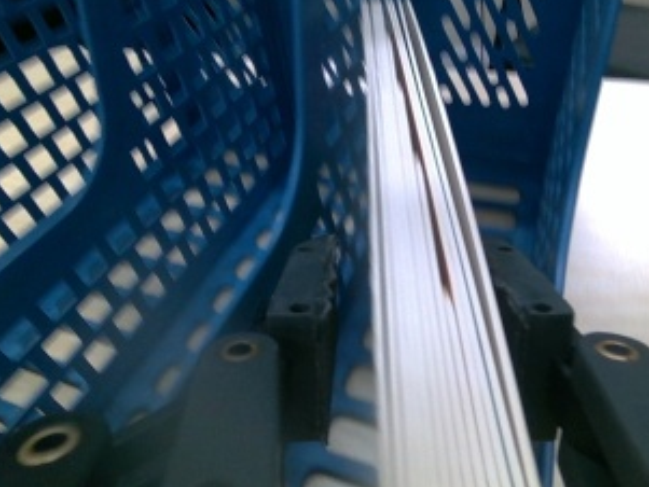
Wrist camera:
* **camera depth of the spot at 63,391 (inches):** 8
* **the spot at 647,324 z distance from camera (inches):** 8
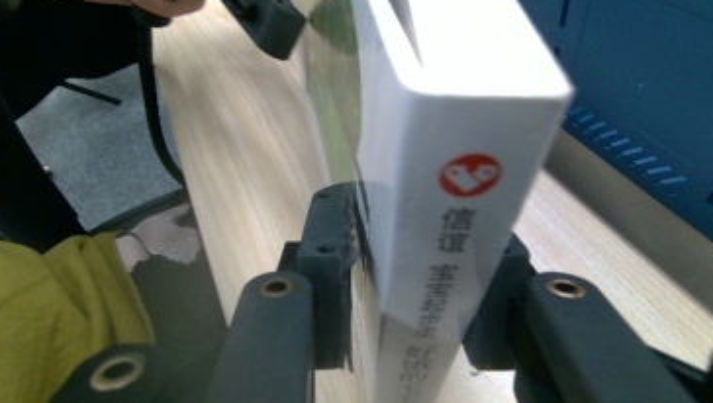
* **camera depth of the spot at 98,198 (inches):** 55
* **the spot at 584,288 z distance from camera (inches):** 3
